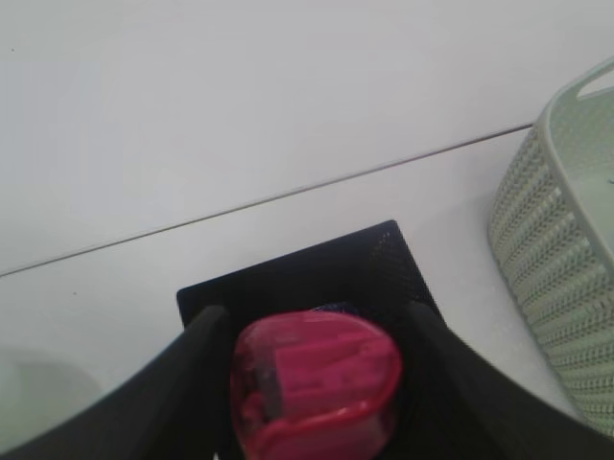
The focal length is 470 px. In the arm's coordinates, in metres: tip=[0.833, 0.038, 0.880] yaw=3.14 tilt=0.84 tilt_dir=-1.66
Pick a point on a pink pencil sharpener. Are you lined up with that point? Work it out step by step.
Pink pencil sharpener: pixel (317, 374)
Going straight down, the gripper lands at: (317, 339)
Offset right in the picture ~ -0.002 m
Offset up in the picture ~ -0.011 m
Picture right, in the arm's axes = (cos(yaw), sin(yaw)) = (cos(3.14), sin(3.14)) = (-1.000, 0.002)
Picture up, in the arm's axes = (-sin(yaw), cos(yaw)) = (-0.002, -1.000)
Move = offset right * picture right + offset up * picture up = -0.002 * (-1.000, 0.002) + (-0.011) * (-0.002, -1.000) = (0.002, 0.011) m
New position = tip + move = (0.833, 0.038) + (0.002, 0.011) = (0.835, 0.049) m
Length of the move = sqrt(0.002**2 + 0.011**2) = 0.011 m
Lined up (within 0.02 m)? 0.011 < 0.02, so yes
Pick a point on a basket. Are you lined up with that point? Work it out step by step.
Basket: pixel (551, 229)
Going straight down, the gripper lands at: (317, 339)
Offset right in the picture ~ 0.103 m
Offset up in the picture ~ 0.058 m
Picture right, in the arm's axes = (cos(yaw), sin(yaw)) = (cos(3.14), sin(3.14)) = (-1.000, 0.002)
Picture up, in the arm's axes = (-sin(yaw), cos(yaw)) = (-0.002, -1.000)
Move = offset right * picture right + offset up * picture up = 0.103 * (-1.000, 0.002) + 0.058 * (-0.002, -1.000) = (-0.103, -0.058) m
New position = tip + move = (0.833, 0.038) + (-0.103, -0.058) = (0.730, -0.020) m
Length of the move = sqrt((-0.103)**2 + (-0.058)**2) = 0.118 m
Lined up (within 0.02 m)? 0.118 >= 0.02, so no
